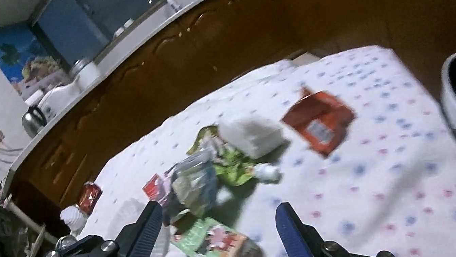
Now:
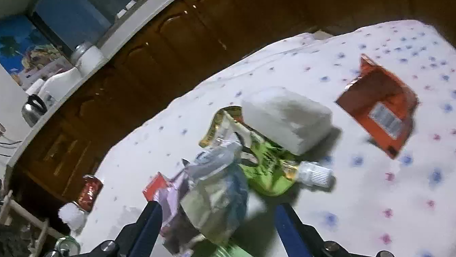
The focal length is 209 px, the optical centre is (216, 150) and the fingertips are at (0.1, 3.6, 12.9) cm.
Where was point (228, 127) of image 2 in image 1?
[208, 140]
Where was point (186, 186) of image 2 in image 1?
[175, 175]
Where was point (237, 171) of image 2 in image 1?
[210, 166]
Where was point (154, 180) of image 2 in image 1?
[152, 179]
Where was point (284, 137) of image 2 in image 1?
[246, 147]
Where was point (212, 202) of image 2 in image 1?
[192, 184]
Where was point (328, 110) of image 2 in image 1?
[278, 126]
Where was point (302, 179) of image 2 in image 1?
[257, 175]
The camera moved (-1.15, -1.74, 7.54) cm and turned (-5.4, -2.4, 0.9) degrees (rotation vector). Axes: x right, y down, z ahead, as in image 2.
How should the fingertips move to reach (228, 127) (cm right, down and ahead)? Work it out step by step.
Same point in image 1: (208, 140)
Lens distortion: too large to triangulate
Depth ≈ 21.9 cm
Right of the camera = (x - centre x) · depth / focal length = (228 - 216) · 21.9 / 209 = 1.3 cm
Down from the camera = (y - centre y) · depth / focal length = (127 - 150) · 21.9 / 209 = -2.4 cm
Offset = (right, down, depth) - fingertips = (1.3, -2.4, 21.9) - (0.1, 3.6, 12.9) = (1.2, -6.0, 9.0) cm
If I closed now, would that point be between the fingertips? no
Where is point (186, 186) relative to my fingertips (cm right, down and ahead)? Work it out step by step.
Same point in image 1: (175, 175)
Lens distortion: small
Without the rotation = (175, 175) rotated by (5.4, 2.4, -0.9) degrees = (185, 156)
Parallax in y = 156 - 186 = -30 px
Pixels from centre = 156 - 150 = 6 px
Depth = (focal length · move down - pixels from centre · move ahead) / parallax = (209 · (-1.74) - 6 · 7.54) / (-30) = (-363.66 - 45.24) / (-30) = -408.9 / (-30) = 13.6 cm
Right of the camera = (x - centre x) · depth / focal length = (186 - 216) · 13.6 / 209 = -2.0 cm
Down from the camera = (y - centre y) · depth / focal length = (186 - 150) · 13.6 / 209 = 2.3 cm
Offset = (right, down, depth) - fingertips = (-2.0, 2.3, 13.6) - (0.1, 3.6, 12.9) = (-2.1, -1.3, 0.7) cm
If I closed now, would that point be between the fingertips? maybe
